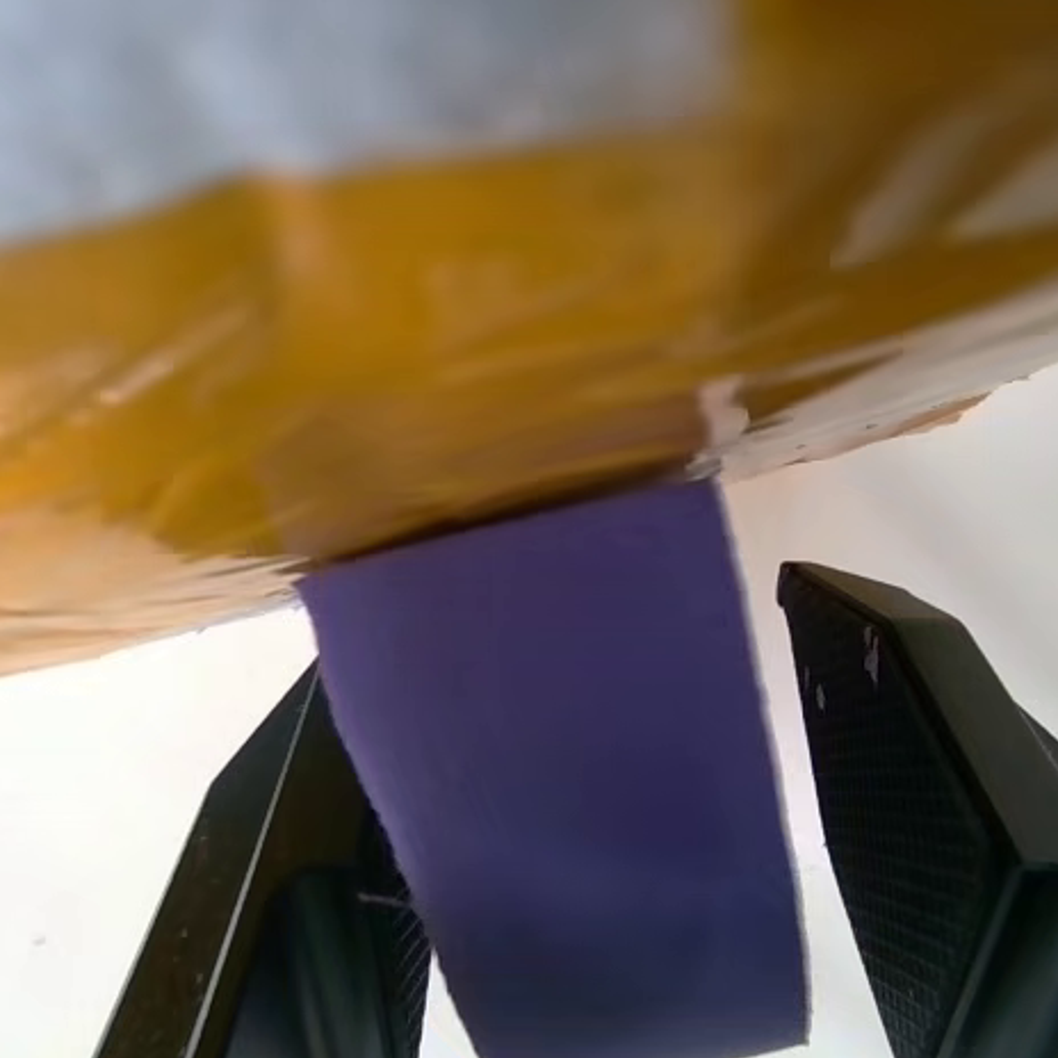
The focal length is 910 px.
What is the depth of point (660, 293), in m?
0.047
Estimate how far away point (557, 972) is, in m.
0.066
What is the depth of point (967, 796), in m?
0.063
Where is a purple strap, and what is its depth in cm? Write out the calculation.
Pixel: (562, 767)
Endpoints: (389, 838), (773, 755)
Size in the image = sqrt((773 - 389)^2 + (838 - 755)^2) = 393 px
Actual size ≈ 2.8 cm
Depth = focal length * actual size / size in the image = 910 * 2.8 / 393 = 6.5 cm
